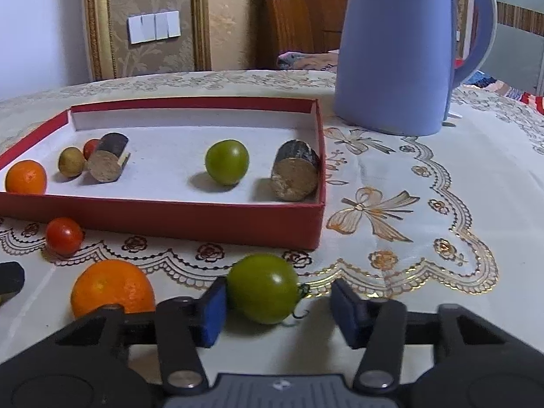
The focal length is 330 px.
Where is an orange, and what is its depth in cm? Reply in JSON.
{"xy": [113, 288], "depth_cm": 13.3}
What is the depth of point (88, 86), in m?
0.594
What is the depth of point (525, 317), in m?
0.146
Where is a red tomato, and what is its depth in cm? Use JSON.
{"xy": [64, 235], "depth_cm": 18.0}
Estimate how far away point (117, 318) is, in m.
0.080
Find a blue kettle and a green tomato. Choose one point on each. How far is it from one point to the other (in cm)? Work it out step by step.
Blue kettle: at (395, 43), depth ≈ 31.5 cm
Green tomato: at (263, 289), depth ≈ 12.7 cm
Gap in the image plane ≈ 25.2 cm
Depth gap = 31.5 - 12.7 = 18.8 cm
Distance = √(gap in the image plane² + depth gap²) = √(25.2² + 18.8²) = 31.4 cm
